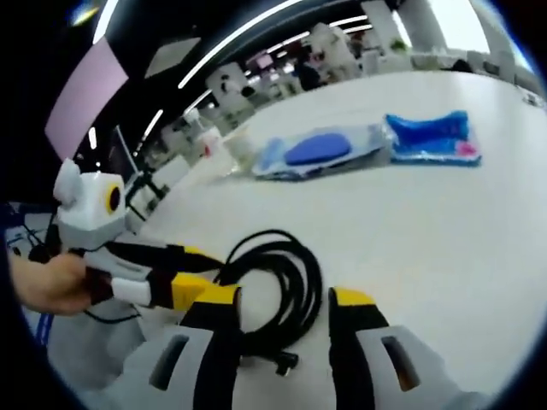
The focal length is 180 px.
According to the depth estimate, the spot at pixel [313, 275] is 13.1 centimetres from the camera.
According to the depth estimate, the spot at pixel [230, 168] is 41.7 centimetres from the camera.
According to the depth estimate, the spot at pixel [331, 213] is 17.8 centimetres from the camera.
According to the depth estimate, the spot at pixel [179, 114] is 396.3 centimetres from the camera.
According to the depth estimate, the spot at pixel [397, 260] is 11.2 centimetres from the camera.
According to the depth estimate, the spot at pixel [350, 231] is 15.2 centimetres from the camera.
